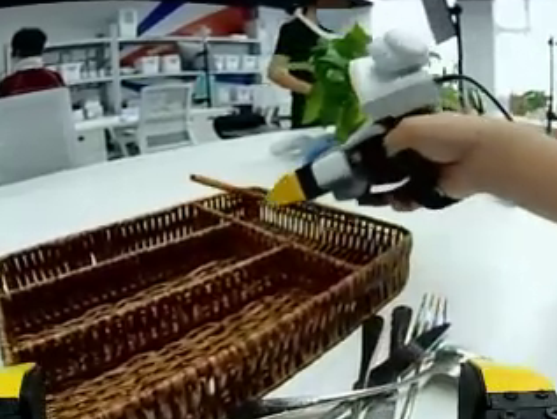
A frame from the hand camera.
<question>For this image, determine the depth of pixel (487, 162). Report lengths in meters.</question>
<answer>0.25</answer>
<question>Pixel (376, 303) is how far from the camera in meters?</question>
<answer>0.30</answer>
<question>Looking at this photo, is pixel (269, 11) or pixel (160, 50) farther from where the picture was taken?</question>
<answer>pixel (269, 11)</answer>
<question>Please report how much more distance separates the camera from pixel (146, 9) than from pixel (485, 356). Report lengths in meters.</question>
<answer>3.43</answer>
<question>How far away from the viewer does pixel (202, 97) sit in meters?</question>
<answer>3.63</answer>
